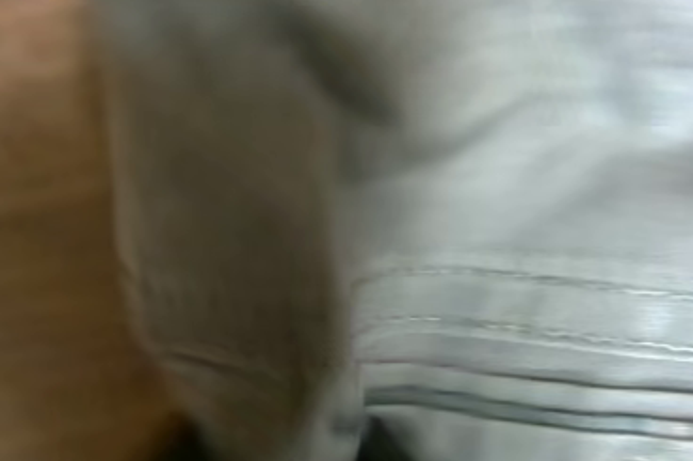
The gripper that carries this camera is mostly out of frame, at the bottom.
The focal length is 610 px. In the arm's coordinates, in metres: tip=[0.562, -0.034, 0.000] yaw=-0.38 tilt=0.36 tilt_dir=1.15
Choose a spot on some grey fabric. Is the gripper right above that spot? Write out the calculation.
Grey fabric: at (505, 104)
Where the gripper would land: (286, 441)
Offset right in the picture ≈ 0.031 m
Offset up in the picture ≈ 0.052 m
Picture right, in the arm's axes = (cos(yaw), sin(yaw)) = (cos(-0.38), sin(-0.38)) = (0.929, -0.371)
Picture up, in the arm's axes = (-sin(yaw), cos(yaw)) = (0.371, 0.929)
Move = offset right * picture right + offset up * picture up = 0.031 * (0.929, -0.371) + 0.052 * (0.371, 0.929) = (0.048, 0.037) m
Target = tip + move = (0.562, -0.034) + (0.048, 0.037) = (0.610, 0.003) m
Distance to move = sqrt(0.048^2 + 0.037^2) = 0.061 m
Lined up (within 0.02 m)? 0.061 >= 0.02, so no
